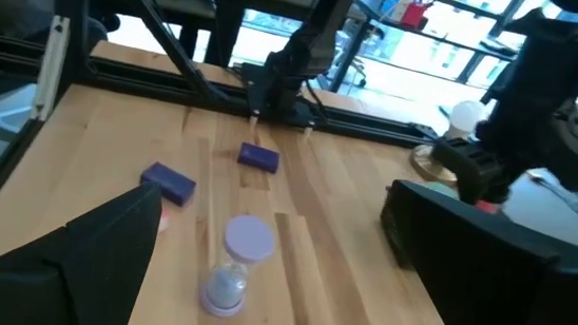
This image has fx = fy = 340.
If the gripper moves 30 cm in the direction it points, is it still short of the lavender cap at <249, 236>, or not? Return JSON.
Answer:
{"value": false}
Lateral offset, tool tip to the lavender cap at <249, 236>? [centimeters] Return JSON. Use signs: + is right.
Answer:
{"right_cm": -1.2}
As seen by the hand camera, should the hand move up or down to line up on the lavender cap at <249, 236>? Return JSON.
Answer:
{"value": "down"}
